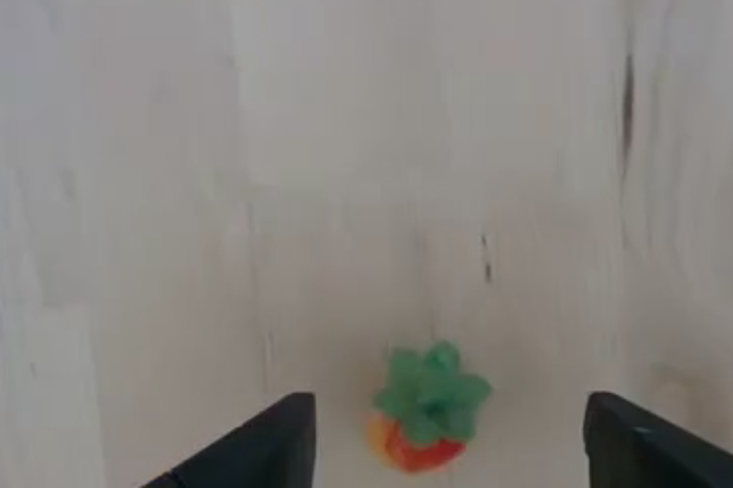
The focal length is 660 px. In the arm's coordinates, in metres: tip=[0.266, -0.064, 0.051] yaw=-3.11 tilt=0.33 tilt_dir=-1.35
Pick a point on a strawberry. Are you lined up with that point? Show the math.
Strawberry: at (430, 408)
Going straight down, the gripper lands at: (452, 391)
Error right in the image ≈ -0.004 m
Error up in the image ≈ -0.004 m
Image right, in the arm's axes = (cos(yaw), sin(yaw)) = (cos(-3.11), sin(-3.11)) = (-1.000, -0.032)
Image up, in the arm's axes = (-sin(yaw), cos(yaw)) = (0.032, -1.000)
Move = error right · image right + error up · image up = -0.004 · (-1.000, -0.032) + (-0.004) · (0.032, -1.000) = (0.004, 0.004) m
Target = tip + move = (0.266, -0.064) + (0.004, 0.004) = (0.270, -0.060) m
Length of the move = √(0.004² + 0.004²) = 0.006 m
Lined up (within 0.02 m)? 0.006 < 0.02, so yes
